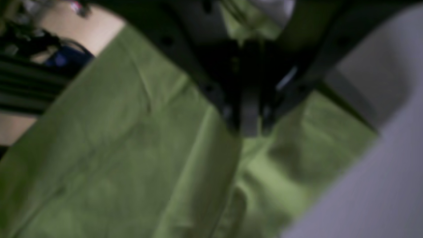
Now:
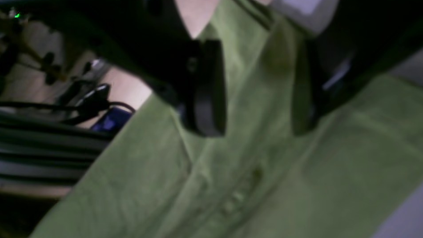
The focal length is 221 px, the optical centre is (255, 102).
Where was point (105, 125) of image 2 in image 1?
[57, 62]
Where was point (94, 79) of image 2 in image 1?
[30, 23]
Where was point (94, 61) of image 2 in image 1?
[29, 3]
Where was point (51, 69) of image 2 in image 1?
out of view
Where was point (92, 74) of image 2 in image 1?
[27, 18]
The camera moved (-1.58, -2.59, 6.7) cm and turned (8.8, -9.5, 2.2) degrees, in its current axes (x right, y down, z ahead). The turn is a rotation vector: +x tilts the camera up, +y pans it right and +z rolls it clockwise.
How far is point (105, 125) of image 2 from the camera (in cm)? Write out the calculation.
Match in image 1: (57, 62)
Lens distortion: too large to triangulate
Estimated depth ≈ 37.6 cm
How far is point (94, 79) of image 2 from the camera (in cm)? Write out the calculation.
Match in image 1: (30, 23)
Lens distortion: too large to triangulate
Estimated depth ≈ 164.1 cm
